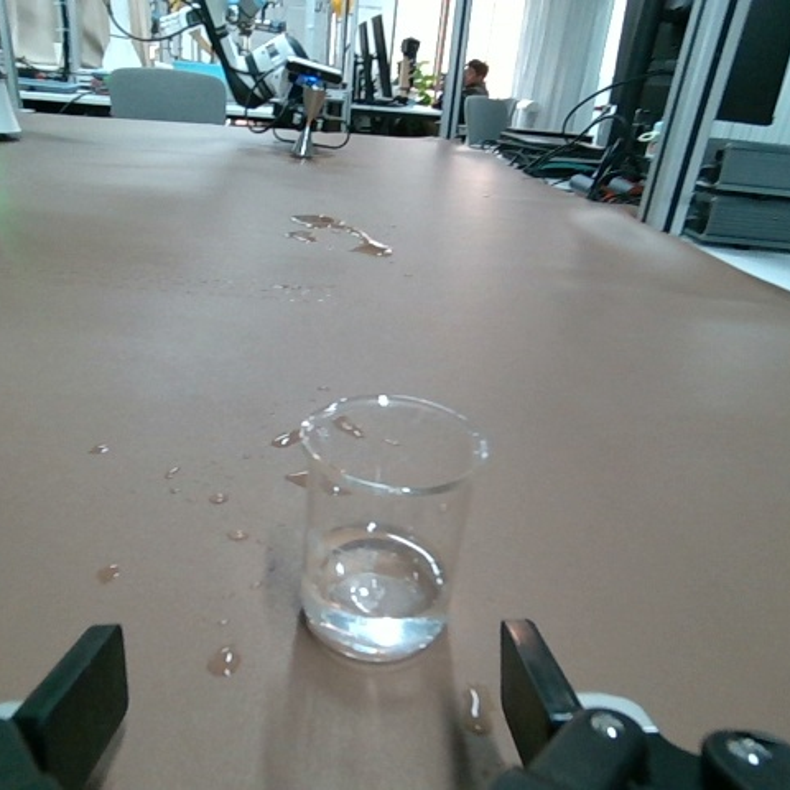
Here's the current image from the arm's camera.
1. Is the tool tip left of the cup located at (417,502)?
yes
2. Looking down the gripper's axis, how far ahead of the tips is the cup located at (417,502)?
About 3.5 centimetres.
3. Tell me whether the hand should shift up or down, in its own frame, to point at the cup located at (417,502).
Up.
